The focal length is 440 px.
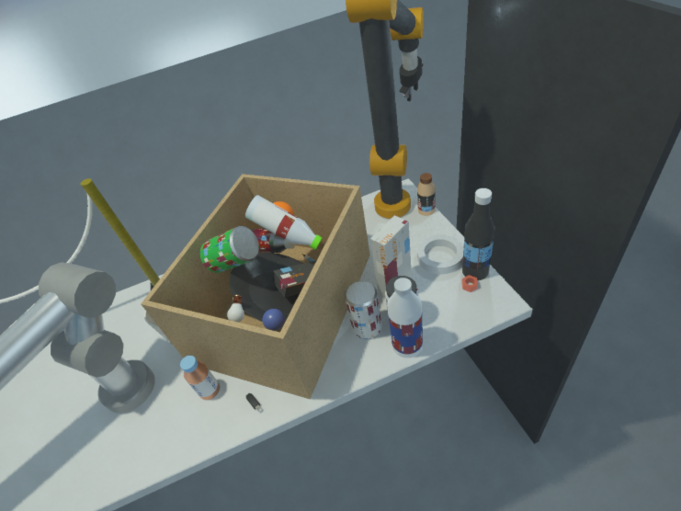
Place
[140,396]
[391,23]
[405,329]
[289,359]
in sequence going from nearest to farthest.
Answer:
[289,359] → [405,329] → [140,396] → [391,23]

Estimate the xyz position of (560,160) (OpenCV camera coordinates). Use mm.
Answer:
(472, -204, 955)

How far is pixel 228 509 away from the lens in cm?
164.0

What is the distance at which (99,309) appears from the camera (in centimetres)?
78.6

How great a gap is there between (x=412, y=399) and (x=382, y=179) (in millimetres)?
1070

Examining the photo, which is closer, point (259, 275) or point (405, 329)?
point (405, 329)

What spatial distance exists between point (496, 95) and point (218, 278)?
795 mm

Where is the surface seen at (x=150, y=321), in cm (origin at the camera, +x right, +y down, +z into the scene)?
(-41.2, 14.2, 94.8)

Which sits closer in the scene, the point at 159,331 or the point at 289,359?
the point at 289,359

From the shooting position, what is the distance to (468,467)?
5.311 feet

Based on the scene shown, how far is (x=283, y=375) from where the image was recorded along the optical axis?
0.828 m

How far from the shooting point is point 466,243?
3.117 ft

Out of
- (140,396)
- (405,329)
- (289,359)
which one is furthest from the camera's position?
(140,396)

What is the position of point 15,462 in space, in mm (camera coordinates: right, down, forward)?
(-651, 415, 873)

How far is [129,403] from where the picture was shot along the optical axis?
0.892 metres

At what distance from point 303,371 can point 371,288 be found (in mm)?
211

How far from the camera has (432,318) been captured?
37.75 inches

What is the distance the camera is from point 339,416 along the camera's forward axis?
182.2 centimetres

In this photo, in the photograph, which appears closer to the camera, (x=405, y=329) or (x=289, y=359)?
(x=289, y=359)

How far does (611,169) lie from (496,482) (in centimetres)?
121.8

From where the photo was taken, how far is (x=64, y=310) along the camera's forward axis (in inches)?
29.73

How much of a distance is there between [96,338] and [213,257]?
0.255 metres

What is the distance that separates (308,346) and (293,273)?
0.189 meters
